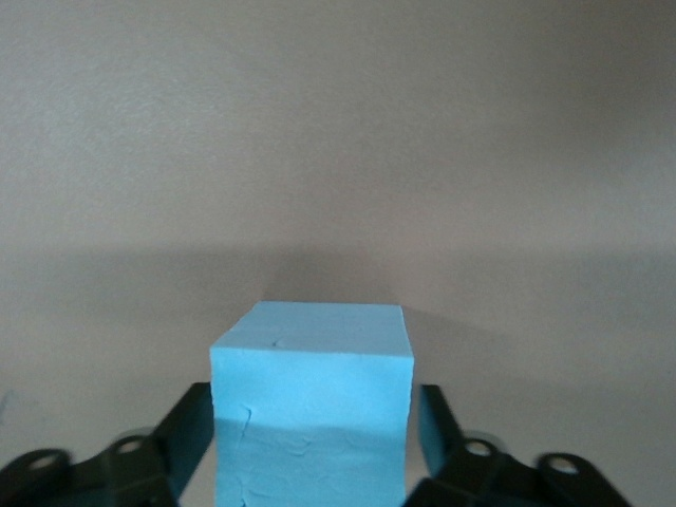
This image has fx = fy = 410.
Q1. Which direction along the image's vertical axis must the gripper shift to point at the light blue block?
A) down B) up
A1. B

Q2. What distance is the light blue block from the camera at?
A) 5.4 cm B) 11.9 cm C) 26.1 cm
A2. B

